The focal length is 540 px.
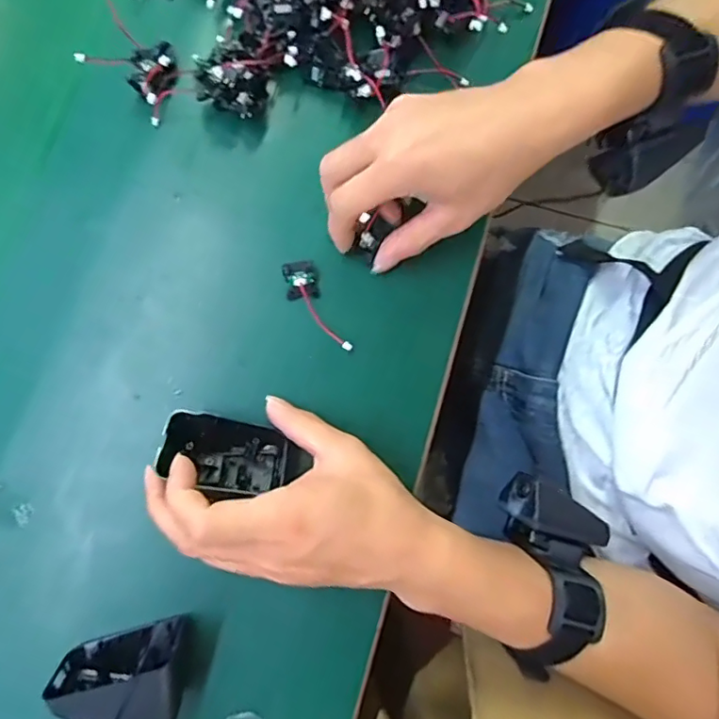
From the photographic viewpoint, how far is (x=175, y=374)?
1.097 ft

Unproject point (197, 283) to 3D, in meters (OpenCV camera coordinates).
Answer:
(-0.106, -0.051, 0.335)

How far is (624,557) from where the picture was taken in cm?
44.1

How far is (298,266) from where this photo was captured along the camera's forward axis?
0.341 m

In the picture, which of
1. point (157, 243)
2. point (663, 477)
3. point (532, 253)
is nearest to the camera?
point (157, 243)

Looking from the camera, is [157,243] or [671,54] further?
[157,243]

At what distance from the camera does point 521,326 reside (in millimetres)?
481

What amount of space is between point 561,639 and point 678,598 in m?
0.107

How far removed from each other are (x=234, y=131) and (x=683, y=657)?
432 millimetres

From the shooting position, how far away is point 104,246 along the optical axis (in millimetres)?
340

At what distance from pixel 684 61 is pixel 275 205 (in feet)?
0.797

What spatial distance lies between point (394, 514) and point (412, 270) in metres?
0.153

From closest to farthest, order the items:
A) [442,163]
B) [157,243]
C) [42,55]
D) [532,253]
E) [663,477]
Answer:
[442,163] < [157,243] < [663,477] < [532,253] < [42,55]

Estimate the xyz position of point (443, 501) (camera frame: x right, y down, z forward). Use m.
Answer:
(0.065, 0.111, 0.456)

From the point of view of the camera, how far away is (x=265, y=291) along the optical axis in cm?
34.0

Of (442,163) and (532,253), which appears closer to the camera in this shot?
(442,163)

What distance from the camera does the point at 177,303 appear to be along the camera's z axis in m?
0.333

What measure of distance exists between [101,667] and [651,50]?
1.491ft

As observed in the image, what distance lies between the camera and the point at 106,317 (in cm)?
33.3

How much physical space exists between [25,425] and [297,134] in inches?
10.28

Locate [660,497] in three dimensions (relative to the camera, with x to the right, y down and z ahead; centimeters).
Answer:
(19.6, 8.7, 38.4)

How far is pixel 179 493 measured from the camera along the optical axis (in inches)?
10.29
